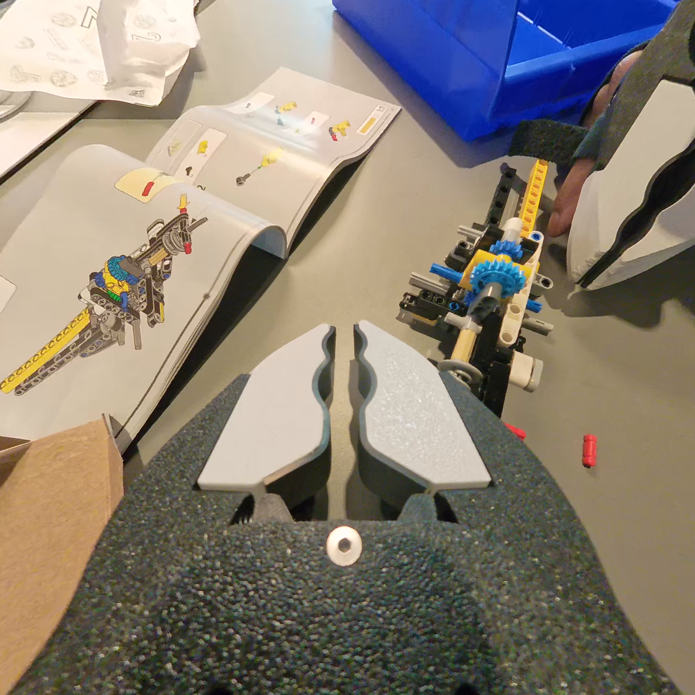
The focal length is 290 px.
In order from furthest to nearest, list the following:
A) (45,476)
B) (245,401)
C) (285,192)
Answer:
1. (285,192)
2. (45,476)
3. (245,401)

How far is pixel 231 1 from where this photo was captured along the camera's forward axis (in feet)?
1.092

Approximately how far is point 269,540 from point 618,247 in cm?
20.8

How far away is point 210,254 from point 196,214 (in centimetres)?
2.6

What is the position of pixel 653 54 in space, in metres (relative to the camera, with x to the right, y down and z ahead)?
(0.142, -0.136, 0.136)

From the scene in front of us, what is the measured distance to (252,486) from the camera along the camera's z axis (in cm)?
6.3

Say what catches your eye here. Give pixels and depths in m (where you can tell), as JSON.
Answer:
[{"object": "white paper bag", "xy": [94, 45]}, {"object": "blue bin", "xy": [489, 56], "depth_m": 0.188}, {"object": "loose red pin", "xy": [589, 450], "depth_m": 0.146}, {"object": "partly built lego model", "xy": [489, 286], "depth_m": 0.124}, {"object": "open instruction booklet", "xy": [158, 240], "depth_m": 0.157}]

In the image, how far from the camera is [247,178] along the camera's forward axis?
198 mm

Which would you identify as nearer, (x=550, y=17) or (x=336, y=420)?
(x=336, y=420)

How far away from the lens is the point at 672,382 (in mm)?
165

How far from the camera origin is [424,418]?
0.079m

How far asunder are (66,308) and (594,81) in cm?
39.3

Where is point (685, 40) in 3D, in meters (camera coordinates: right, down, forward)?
(0.151, -0.137, 0.130)

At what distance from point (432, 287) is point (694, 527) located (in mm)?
170

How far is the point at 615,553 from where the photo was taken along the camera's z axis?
0.132 metres

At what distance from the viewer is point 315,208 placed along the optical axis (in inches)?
8.35

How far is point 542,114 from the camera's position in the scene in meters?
0.241

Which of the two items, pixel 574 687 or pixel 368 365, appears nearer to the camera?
pixel 574 687
